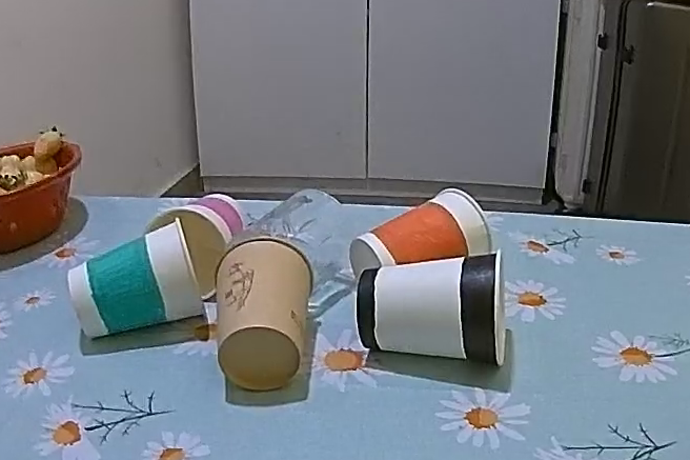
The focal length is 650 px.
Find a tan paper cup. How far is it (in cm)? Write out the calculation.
Location: (264, 283)
Edge pixels: (217, 314), (305, 314)
Span in pixels = 305 - 217 = 88 px
Real span ≈ 5.5 cm
Distance from the camera = focal length · real span / span in pixels = 650 · 5.5 / 88 = 40.6 cm
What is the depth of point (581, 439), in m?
0.364
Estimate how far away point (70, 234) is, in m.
0.600
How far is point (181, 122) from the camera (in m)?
1.734
